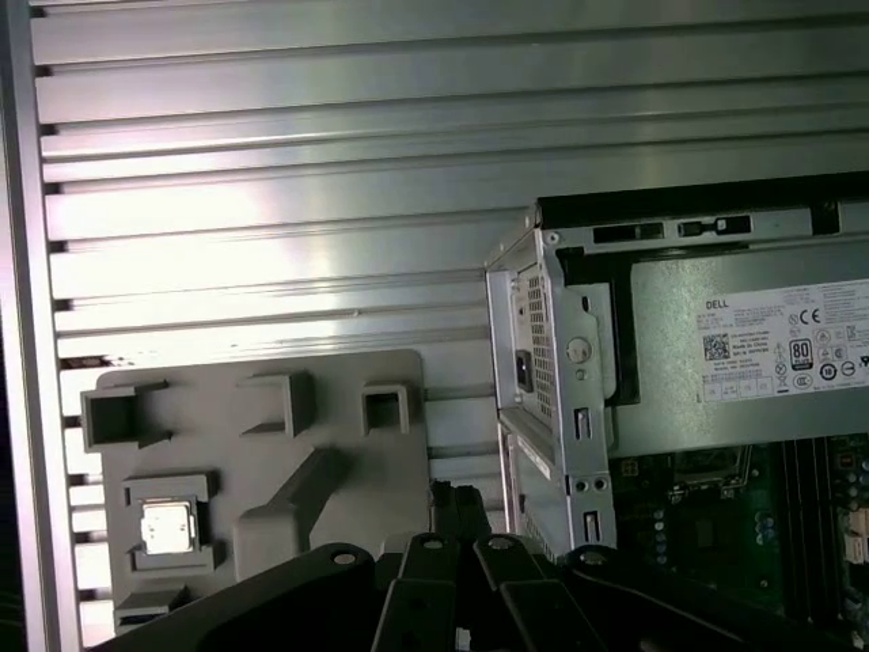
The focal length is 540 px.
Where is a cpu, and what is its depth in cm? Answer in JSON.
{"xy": [166, 527], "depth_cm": 34.6}
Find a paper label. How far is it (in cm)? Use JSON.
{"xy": [781, 345], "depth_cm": 21.1}
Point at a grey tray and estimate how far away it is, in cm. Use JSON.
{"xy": [257, 394], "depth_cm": 35.9}
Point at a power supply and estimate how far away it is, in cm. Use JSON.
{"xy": [664, 374], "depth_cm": 21.0}
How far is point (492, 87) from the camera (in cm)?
36.4
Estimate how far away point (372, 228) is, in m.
0.365
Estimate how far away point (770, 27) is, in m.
0.365
